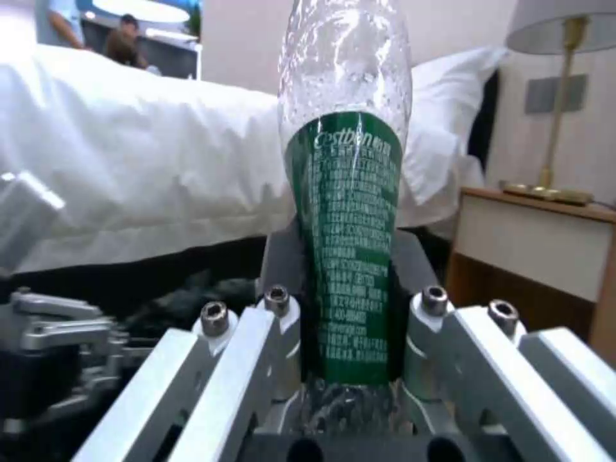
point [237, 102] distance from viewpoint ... 60.3cm
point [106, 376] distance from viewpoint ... 19.3cm
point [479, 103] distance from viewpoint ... 123.6cm
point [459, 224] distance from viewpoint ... 101.3cm
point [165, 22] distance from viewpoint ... 367.7cm
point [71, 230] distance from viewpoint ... 45.8cm
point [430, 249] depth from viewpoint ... 108.5cm
